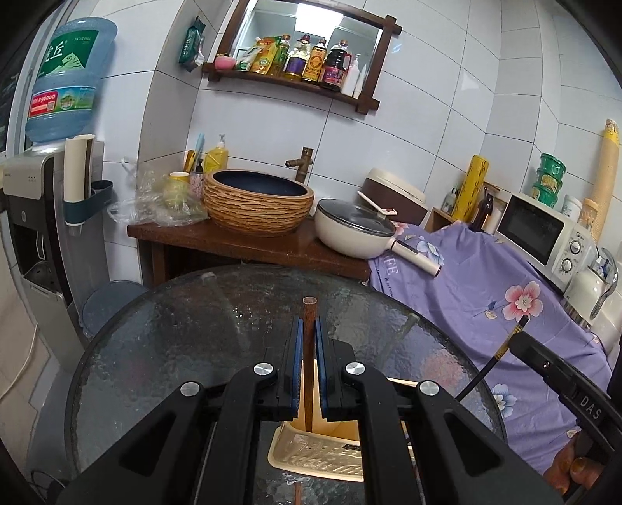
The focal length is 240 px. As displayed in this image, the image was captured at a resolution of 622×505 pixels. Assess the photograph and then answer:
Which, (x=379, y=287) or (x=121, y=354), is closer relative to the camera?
(x=121, y=354)

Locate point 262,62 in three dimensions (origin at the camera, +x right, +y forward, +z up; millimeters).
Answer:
(-188, 680, 781)

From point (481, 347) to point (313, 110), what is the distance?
109.8 centimetres

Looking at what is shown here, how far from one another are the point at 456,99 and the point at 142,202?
147.5 centimetres

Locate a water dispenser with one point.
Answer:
[30,217]

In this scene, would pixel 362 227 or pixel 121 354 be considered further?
pixel 362 227

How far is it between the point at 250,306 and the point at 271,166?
738 mm

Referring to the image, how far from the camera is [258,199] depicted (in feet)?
2.07

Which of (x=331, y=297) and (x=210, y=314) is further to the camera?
(x=331, y=297)

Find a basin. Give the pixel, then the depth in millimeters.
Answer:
(259, 203), 637 millimeters

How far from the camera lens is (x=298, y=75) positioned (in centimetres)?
73.4

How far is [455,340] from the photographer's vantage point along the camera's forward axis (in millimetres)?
613

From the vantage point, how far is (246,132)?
901 mm

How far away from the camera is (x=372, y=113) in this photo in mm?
910

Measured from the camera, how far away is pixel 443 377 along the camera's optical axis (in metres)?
0.40

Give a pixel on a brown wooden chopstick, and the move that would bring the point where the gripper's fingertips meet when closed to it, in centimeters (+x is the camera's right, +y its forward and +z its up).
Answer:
(310, 306), offset (0.0, -1.1, 1.2)

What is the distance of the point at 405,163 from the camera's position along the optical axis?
1043 mm

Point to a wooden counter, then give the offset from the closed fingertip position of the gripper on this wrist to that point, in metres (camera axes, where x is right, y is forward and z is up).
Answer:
[253,244], offset (-0.166, 0.549, 0.083)

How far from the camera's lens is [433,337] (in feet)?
1.69

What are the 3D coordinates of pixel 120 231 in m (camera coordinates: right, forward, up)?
(-0.668, 0.637, 0.106)

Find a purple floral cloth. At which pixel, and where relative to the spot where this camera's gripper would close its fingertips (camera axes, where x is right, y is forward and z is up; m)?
(486, 280), offset (0.670, 0.597, -0.037)

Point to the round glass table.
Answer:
(174, 349)

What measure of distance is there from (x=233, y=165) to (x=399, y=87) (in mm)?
864
